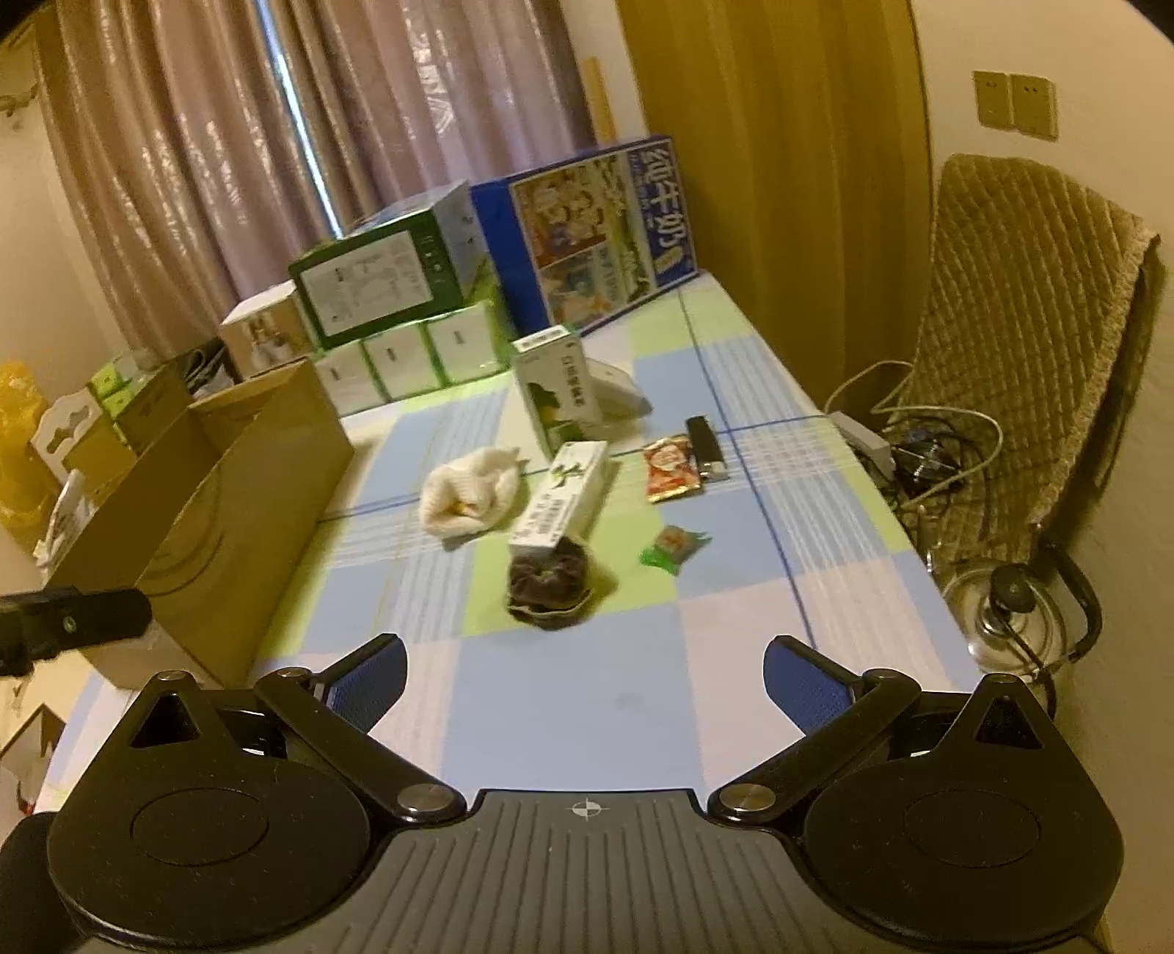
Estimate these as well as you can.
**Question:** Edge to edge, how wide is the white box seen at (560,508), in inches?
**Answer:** Maybe 1.9 inches.

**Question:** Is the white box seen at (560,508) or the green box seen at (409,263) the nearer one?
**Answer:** The white box is closer.

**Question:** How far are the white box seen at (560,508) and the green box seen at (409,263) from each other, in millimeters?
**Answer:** Approximately 375 millimeters.

